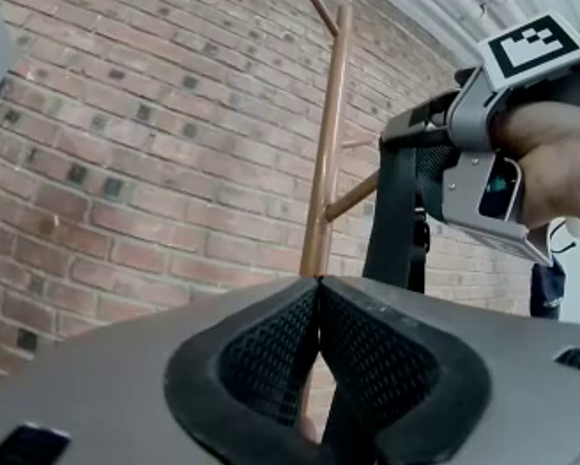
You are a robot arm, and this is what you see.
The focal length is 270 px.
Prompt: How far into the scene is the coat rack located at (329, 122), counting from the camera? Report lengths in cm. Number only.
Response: 33.2

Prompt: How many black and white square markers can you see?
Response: There is one black and white marker, at the top right.

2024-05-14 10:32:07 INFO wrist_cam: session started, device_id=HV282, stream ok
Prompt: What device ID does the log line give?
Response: HV282

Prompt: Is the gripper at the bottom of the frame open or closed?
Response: Closed, or nearly so

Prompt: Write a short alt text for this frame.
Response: Gripper-camera view of a wooden stand against a brick wall, with a hand holding a second gripper device on the right.

